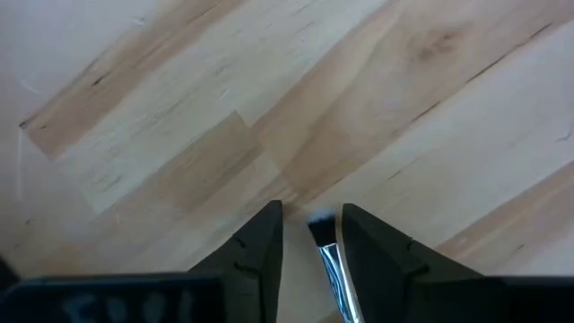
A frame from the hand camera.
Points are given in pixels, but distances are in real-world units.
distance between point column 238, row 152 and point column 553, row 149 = 0.122 meters.
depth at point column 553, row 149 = 0.111 meters.
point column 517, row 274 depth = 0.121 meters.
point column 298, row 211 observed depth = 0.117 meters.
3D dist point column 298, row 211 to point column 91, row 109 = 0.089 meters.
